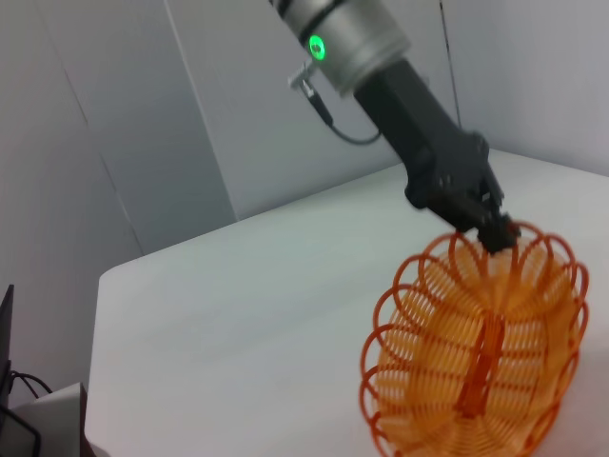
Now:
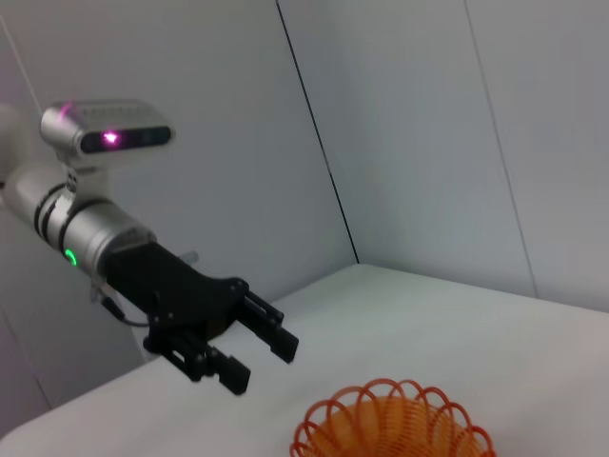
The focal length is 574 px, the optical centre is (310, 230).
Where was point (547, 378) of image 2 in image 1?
out of view
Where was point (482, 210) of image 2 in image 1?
out of view
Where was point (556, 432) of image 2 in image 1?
out of view
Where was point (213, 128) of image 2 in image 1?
out of view
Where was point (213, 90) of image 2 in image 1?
out of view
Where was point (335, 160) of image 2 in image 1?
[452, 33]
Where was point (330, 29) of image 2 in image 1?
out of view
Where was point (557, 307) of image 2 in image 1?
out of view
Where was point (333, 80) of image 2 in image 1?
out of view
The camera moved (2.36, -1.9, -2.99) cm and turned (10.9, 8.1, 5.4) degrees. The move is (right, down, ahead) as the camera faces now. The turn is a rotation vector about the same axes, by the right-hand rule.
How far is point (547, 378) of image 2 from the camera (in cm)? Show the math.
Match in image 1: out of view, so can't triangulate
Depth by eye ≈ 50.9 cm
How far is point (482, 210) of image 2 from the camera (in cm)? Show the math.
Match in image 1: out of view, so can't triangulate
Depth by eye ≈ 72.0 cm
